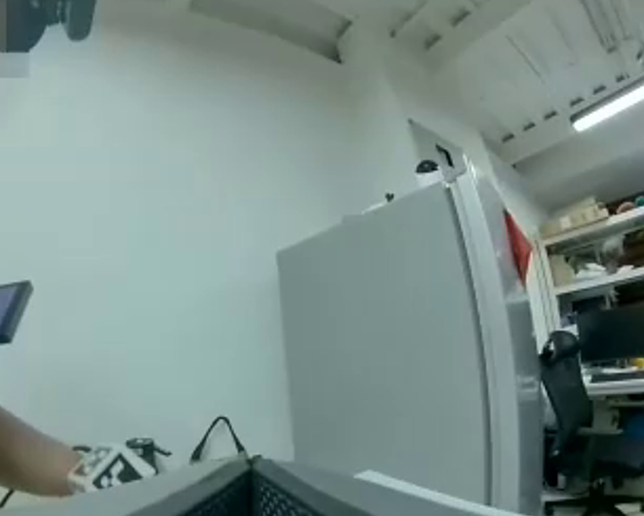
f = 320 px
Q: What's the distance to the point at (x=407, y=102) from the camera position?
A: 145.3 cm
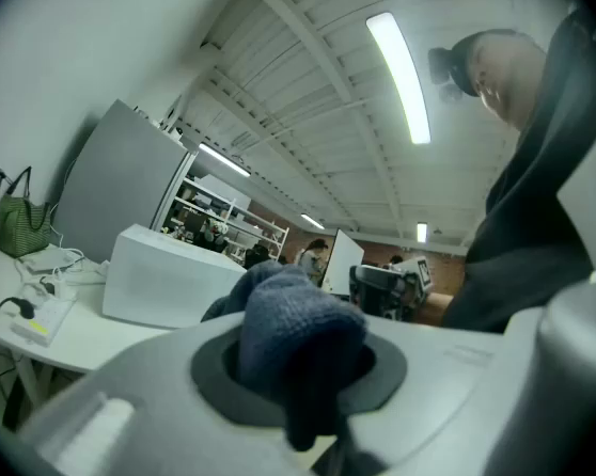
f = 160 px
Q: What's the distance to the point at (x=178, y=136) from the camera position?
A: 73.0 cm
